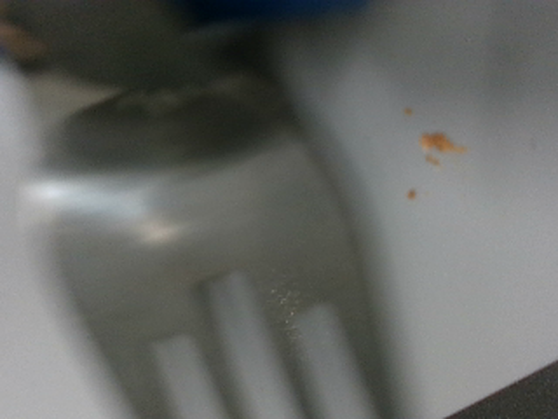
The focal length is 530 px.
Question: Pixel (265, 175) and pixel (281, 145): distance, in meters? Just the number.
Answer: 0.005

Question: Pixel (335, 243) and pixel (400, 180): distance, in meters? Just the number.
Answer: 0.012

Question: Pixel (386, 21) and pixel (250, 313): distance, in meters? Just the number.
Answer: 0.044

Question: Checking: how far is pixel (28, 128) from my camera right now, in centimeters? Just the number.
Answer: 6.7

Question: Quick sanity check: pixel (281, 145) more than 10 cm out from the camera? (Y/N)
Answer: N

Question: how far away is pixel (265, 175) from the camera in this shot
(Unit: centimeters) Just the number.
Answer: 7.1

